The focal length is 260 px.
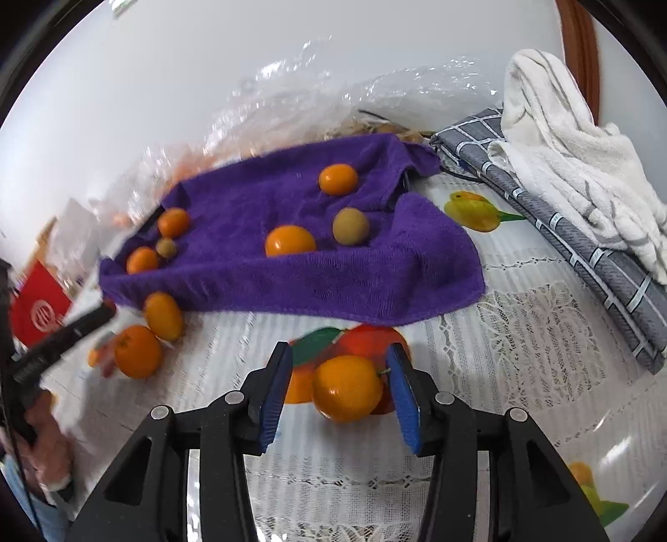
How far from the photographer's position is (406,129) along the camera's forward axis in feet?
0.950

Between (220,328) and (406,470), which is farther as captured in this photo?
(220,328)

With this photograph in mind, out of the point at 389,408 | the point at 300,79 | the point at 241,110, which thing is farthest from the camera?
the point at 241,110

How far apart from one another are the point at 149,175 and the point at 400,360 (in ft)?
1.517

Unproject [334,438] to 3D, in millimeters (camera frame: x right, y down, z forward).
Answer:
(-2, 74, 108)

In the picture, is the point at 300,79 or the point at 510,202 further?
the point at 300,79

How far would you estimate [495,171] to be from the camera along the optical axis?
0.594ft

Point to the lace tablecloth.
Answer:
(521, 355)

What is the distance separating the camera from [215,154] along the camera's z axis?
1.046 feet

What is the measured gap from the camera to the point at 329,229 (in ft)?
0.655

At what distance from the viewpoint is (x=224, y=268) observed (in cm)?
14.9

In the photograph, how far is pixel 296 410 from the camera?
0.396 ft

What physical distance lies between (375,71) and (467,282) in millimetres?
294

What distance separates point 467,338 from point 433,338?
0.019 metres

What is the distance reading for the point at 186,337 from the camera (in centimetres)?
16.7

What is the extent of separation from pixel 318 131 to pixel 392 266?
0.793 feet

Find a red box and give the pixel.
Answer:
(40, 309)

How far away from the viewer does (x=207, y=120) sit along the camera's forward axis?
34.4 cm

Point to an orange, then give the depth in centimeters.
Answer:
(347, 388), 9.9 centimeters

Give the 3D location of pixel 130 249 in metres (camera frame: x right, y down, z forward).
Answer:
(-0.258, -0.042, 0.239)

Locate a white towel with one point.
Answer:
(575, 167)
